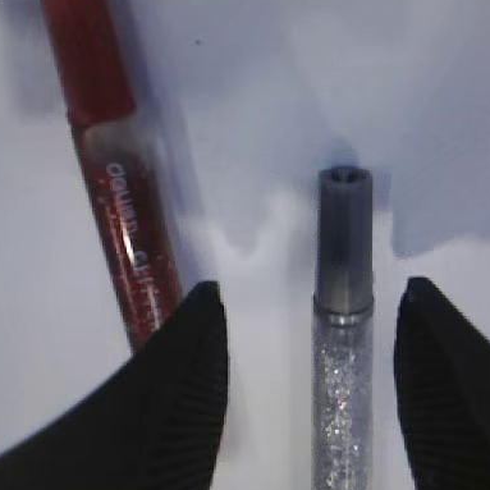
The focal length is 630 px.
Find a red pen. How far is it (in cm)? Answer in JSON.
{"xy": [108, 132], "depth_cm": 13.1}
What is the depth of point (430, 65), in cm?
13.0
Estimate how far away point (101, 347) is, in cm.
16.2
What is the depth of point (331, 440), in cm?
15.1
